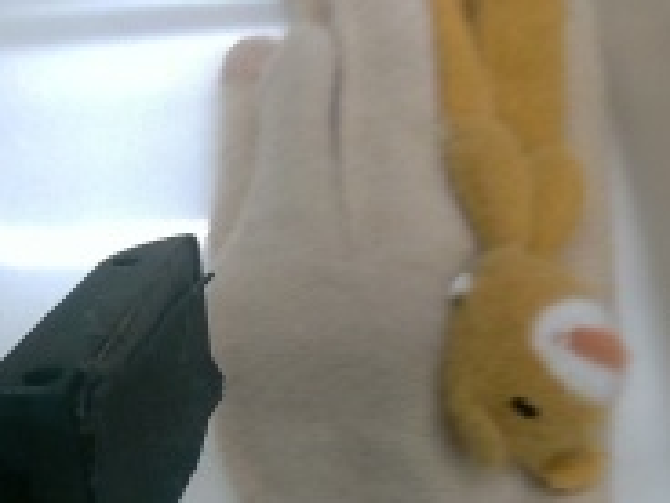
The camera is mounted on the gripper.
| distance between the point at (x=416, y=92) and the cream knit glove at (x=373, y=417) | 7 cm. |
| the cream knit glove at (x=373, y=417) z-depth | 16 cm. |
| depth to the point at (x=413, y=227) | 17 cm. |
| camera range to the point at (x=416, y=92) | 18 cm. |
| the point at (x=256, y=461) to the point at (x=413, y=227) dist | 6 cm. |
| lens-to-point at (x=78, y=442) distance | 7 cm. |
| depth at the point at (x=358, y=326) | 16 cm. |
